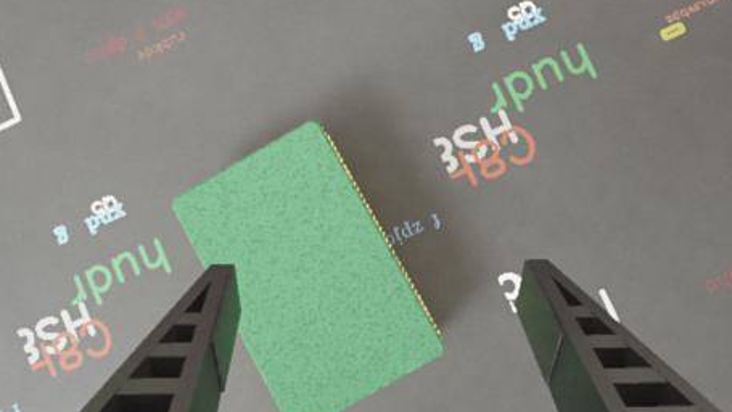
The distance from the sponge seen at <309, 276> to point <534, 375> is 10 centimeters.
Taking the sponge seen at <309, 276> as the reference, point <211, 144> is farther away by 4 centimeters.
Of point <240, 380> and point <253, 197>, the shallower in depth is point <253, 197>.
